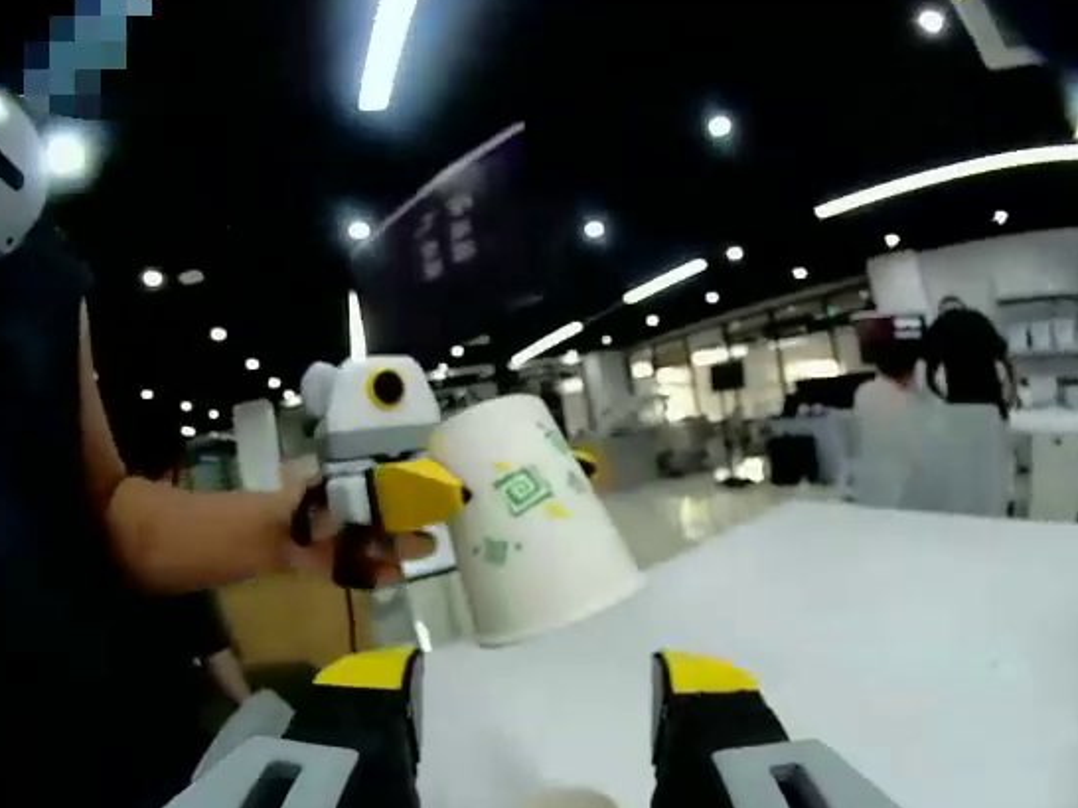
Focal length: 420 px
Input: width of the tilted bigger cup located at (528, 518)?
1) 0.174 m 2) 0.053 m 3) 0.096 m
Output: 2
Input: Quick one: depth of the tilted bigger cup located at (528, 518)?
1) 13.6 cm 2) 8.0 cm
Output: 1
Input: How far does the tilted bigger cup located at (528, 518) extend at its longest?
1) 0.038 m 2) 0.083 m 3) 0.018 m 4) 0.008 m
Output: 2
